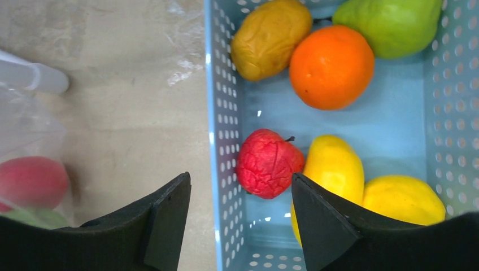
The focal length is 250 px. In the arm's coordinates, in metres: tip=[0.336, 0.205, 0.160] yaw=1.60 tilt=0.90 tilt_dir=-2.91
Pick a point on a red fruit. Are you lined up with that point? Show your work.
Red fruit: pixel (269, 162)
Where the gripper would land if lowered vertically: (263, 172)
Offset right in the picture: about 0.005 m
Offset up in the picture: about 0.009 m
Picture right, in the arm's axes = (cos(yaw), sin(yaw)) = (cos(1.60), sin(1.60)) = (-0.029, 1.000)
Picture up, in the arm's axes = (-sin(yaw), cos(yaw)) = (-1.000, -0.029)
Move = offset right * picture right + offset up * picture up = 0.005 * (-0.029, 1.000) + 0.009 * (-1.000, -0.029) = (-0.009, 0.005) m
New position = tip + move = (0.336, 0.205) + (-0.009, 0.005) = (0.327, 0.210) m
Distance to move = sqrt((-0.009)^2 + 0.005^2) = 0.010 m
Lined up (within 0.02 m)? 0.010 < 0.02, so yes
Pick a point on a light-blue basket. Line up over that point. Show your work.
Light-blue basket: pixel (226, 113)
Where the gripper would land if lowered vertically: (263, 172)
Offset right in the picture: about -0.036 m
Offset up in the picture: about 0.056 m
Picture right, in the arm's axes = (cos(yaw), sin(yaw)) = (cos(1.60), sin(1.60)) = (-0.029, 1.000)
Picture up, in the arm's axes = (-sin(yaw), cos(yaw)) = (-1.000, -0.029)
Move = offset right * picture right + offset up * picture up = -0.036 * (-0.029, 1.000) + 0.056 * (-1.000, -0.029) = (-0.055, -0.038) m
New position = tip + move = (0.336, 0.205) + (-0.055, -0.038) = (0.281, 0.167) m
Distance to move = sqrt((-0.055)^2 + (-0.038)^2) = 0.067 m
Lined up already (within 0.02 m)? 0.067 >= 0.02, so no
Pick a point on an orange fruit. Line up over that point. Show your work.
Orange fruit: pixel (330, 66)
Where the gripper would land if lowered vertically: (263, 172)
Offset right in the picture: about 0.059 m
Offset up in the picture: about 0.088 m
Picture right, in the arm's axes = (cos(yaw), sin(yaw)) = (cos(1.60), sin(1.60)) = (-0.029, 1.000)
Picture up, in the arm's axes = (-sin(yaw), cos(yaw)) = (-1.000, -0.029)
Move = offset right * picture right + offset up * picture up = 0.059 * (-0.029, 1.000) + 0.088 * (-1.000, -0.029) = (-0.090, 0.056) m
New position = tip + move = (0.336, 0.205) + (-0.090, 0.056) = (0.246, 0.261) m
Distance to move = sqrt((-0.090)^2 + 0.056^2) = 0.106 m
Lined up already (within 0.02 m)? 0.106 >= 0.02, so no
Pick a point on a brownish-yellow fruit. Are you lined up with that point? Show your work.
Brownish-yellow fruit: pixel (270, 36)
Where the gripper would land if lowered vertically: (263, 172)
Offset right in the picture: about 0.009 m
Offset up in the picture: about 0.125 m
Picture right, in the arm's axes = (cos(yaw), sin(yaw)) = (cos(1.60), sin(1.60)) = (-0.029, 1.000)
Picture up, in the arm's axes = (-sin(yaw), cos(yaw)) = (-1.000, -0.029)
Move = offset right * picture right + offset up * picture up = 0.009 * (-0.029, 1.000) + 0.125 * (-1.000, -0.029) = (-0.125, 0.005) m
New position = tip + move = (0.336, 0.205) + (-0.125, 0.005) = (0.211, 0.210) m
Distance to move = sqrt((-0.125)^2 + 0.005^2) = 0.125 m
Lined up (within 0.02 m)? 0.125 >= 0.02, so no
